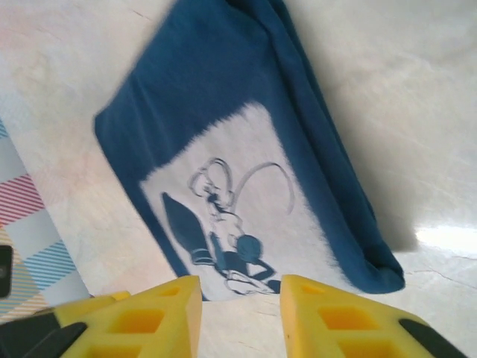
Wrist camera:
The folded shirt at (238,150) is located 11 centimetres from the end effector's fingertips.
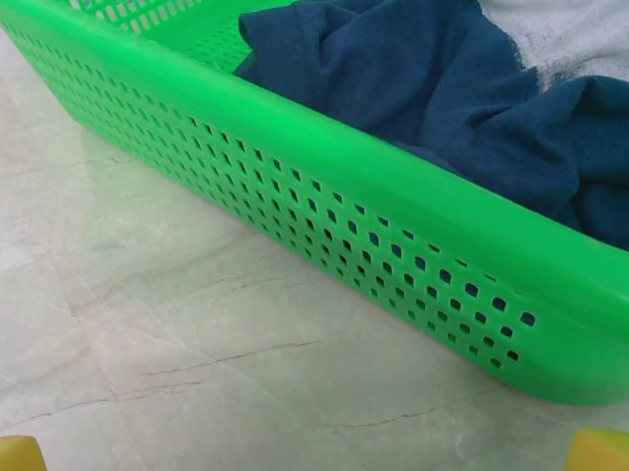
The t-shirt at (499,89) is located 15 centimetres from the end effector's fingertips.
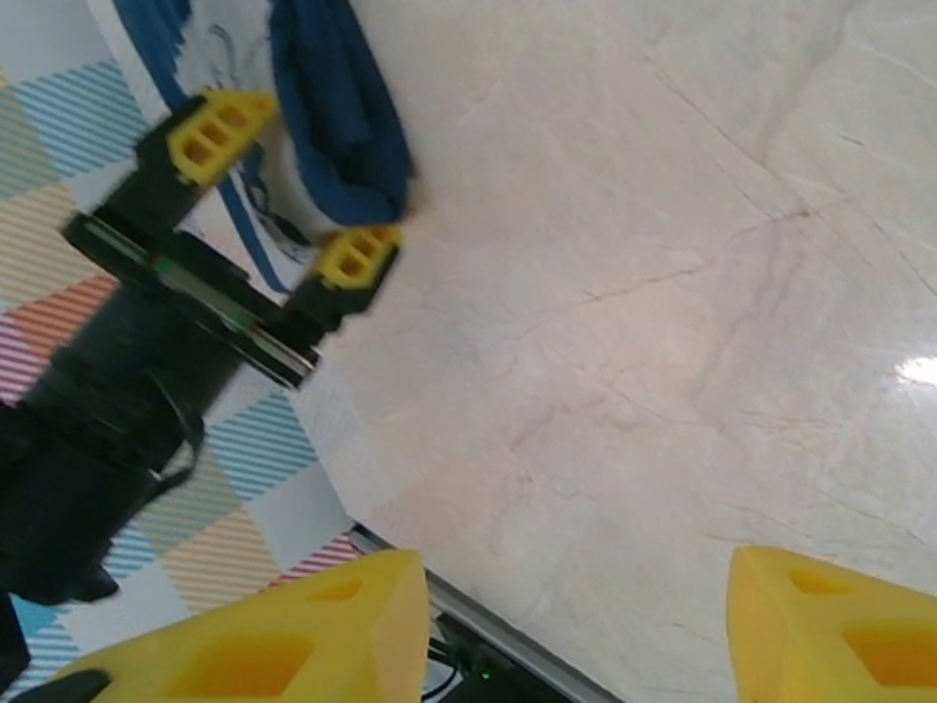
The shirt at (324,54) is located 26 centimetres from the end effector's fingertips.
